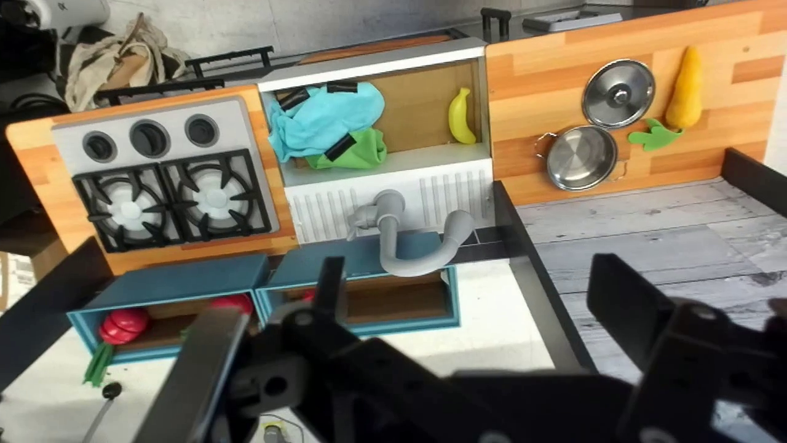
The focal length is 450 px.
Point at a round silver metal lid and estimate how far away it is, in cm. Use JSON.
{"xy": [618, 94], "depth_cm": 63.0}
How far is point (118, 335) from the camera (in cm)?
72.3
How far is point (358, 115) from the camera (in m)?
0.720
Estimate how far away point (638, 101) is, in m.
0.631
